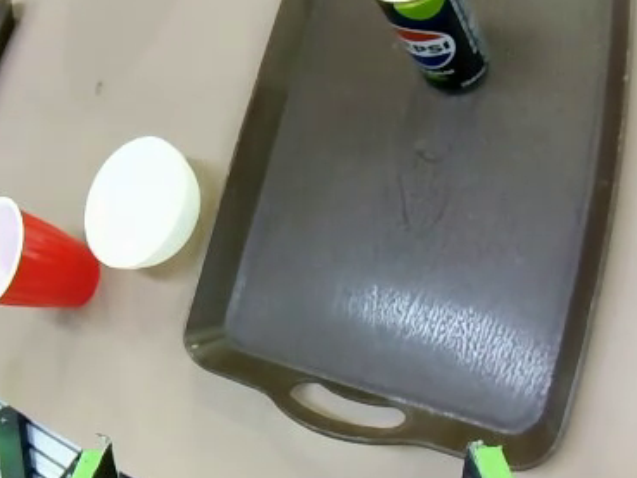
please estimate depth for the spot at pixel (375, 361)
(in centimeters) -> I'd estimate 42.1 cm.
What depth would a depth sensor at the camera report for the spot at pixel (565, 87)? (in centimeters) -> It's roughly 40.5 cm from the lens.
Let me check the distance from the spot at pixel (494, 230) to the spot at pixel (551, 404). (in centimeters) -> About 11.9 cm.
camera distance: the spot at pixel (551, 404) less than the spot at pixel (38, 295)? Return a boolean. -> true
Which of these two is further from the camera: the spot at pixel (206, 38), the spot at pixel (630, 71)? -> The spot at pixel (206, 38) is farther.
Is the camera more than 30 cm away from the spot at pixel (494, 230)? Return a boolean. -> true
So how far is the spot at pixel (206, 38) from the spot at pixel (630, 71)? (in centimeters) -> The distance is about 38.9 cm.
